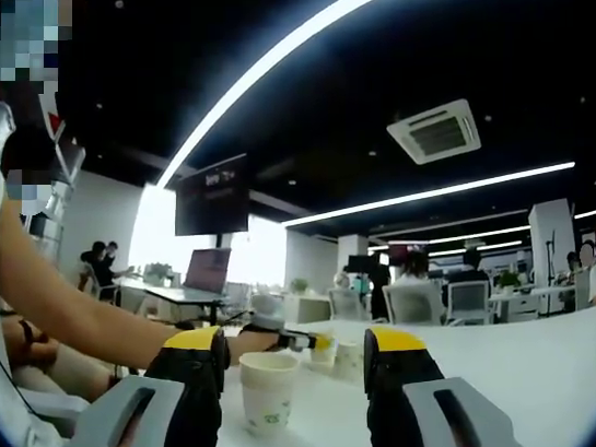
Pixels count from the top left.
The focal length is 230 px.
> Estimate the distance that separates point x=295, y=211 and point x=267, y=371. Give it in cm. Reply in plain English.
The estimated distance from point x=267, y=371 to point x=295, y=211 is 513.5 cm.
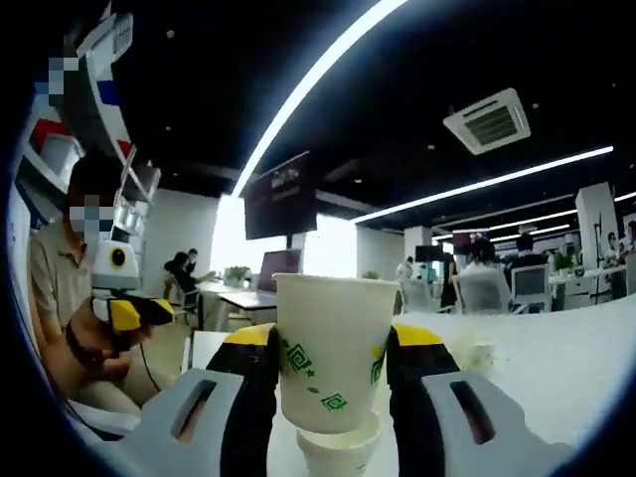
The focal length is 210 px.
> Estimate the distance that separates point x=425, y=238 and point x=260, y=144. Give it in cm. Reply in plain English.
The estimated distance from point x=260, y=144 to point x=425, y=238 is 515.2 cm.
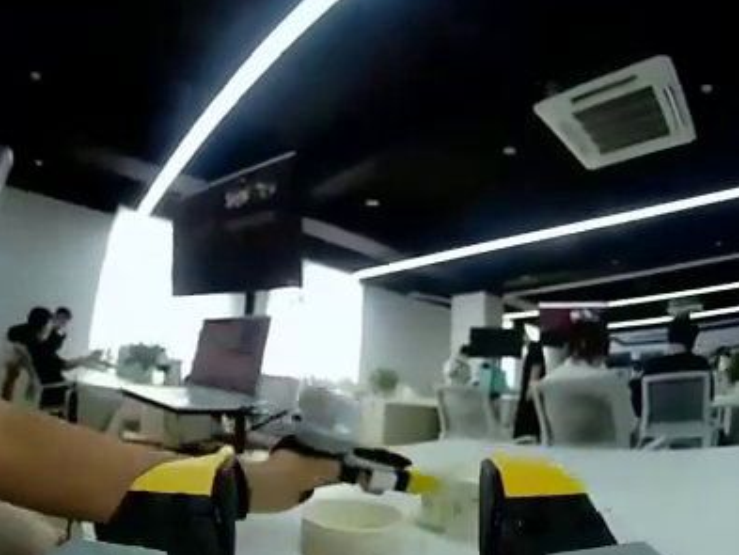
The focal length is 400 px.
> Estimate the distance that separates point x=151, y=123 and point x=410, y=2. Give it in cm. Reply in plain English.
The estimated distance from point x=410, y=2 to point x=151, y=123 is 242.6 cm.
